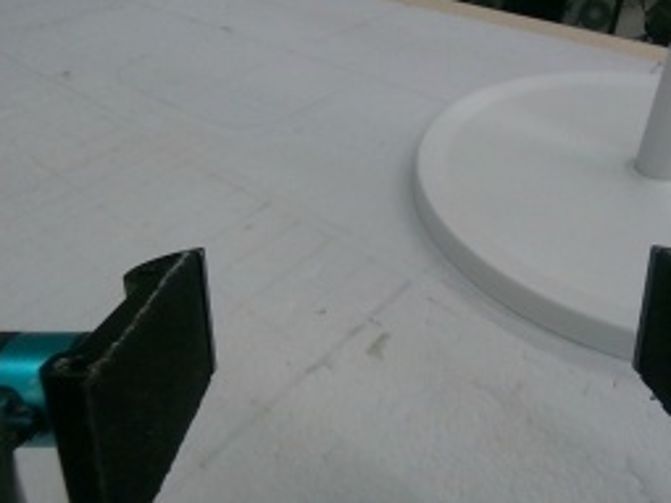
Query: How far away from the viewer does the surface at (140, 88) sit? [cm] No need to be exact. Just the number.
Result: 35
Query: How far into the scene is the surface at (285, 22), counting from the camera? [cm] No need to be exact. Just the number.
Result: 44
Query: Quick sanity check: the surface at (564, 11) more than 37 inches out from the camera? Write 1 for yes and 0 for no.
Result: 1
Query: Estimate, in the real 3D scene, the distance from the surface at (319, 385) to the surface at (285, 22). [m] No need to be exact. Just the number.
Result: 0.34
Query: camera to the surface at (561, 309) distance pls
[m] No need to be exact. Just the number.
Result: 0.18
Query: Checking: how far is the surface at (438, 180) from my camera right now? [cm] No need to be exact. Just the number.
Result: 24
